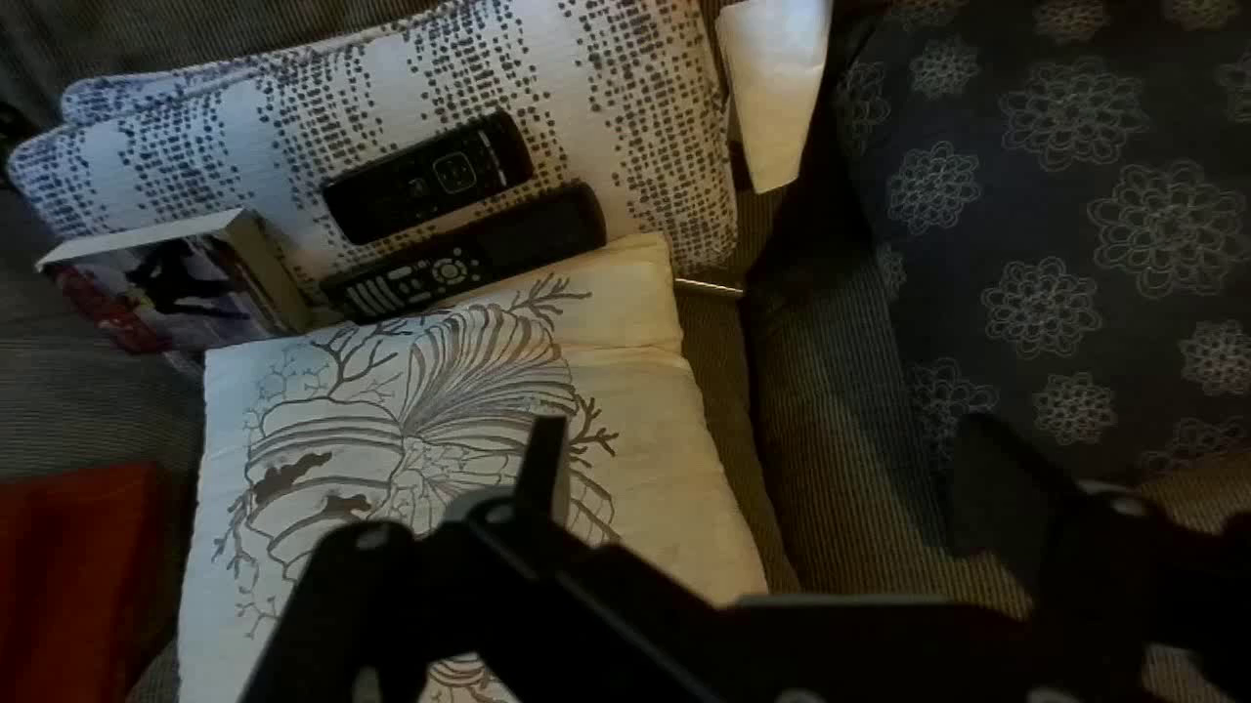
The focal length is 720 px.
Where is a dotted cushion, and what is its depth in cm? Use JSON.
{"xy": [232, 135], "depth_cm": 53.7}
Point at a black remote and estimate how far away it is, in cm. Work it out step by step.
Location: (466, 164)
Endpoints: (334, 219), (522, 142)
Size in pixels = √((522 - 334)² + (219 - 142)²) = 203 px
Physical size ≈ 15.7 cm
Depth = focal length · physical size / size in pixels = 720 · 15.7 / 203 = 55.7 cm
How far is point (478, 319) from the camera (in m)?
0.58
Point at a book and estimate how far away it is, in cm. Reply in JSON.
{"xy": [180, 284], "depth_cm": 56.3}
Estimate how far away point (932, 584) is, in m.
0.58
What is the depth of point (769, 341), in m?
0.76
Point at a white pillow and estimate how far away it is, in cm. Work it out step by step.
Location: (371, 416)
Endpoints: (189, 553), (702, 412)
Size in pixels = √((702 - 189)² + (553 - 412)²) = 532 px
Physical size ≈ 38.0 cm
Depth = focal length · physical size / size in pixels = 720 · 38.0 / 532 = 51.4 cm
